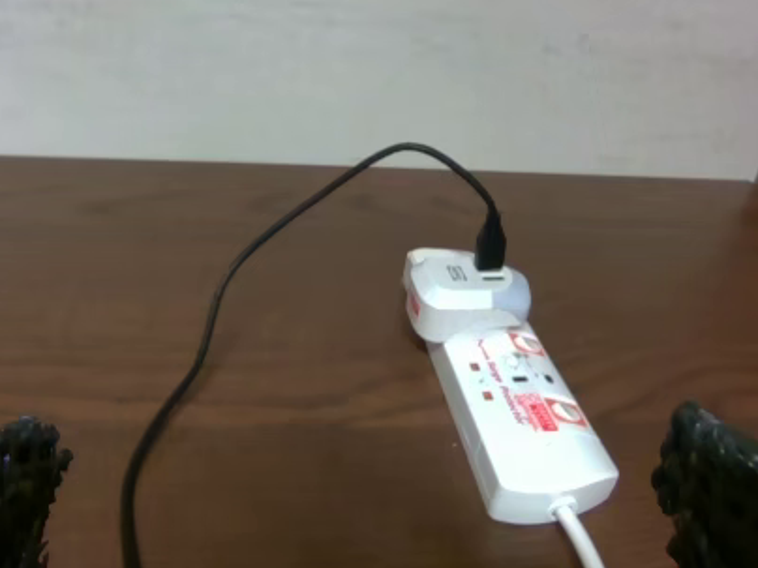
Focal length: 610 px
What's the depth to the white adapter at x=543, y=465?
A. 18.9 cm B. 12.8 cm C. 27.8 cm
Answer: C
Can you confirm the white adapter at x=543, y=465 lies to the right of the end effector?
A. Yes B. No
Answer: A
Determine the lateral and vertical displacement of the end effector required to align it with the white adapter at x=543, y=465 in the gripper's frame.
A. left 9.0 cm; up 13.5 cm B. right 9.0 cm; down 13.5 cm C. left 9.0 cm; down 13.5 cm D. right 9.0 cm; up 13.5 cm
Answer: B
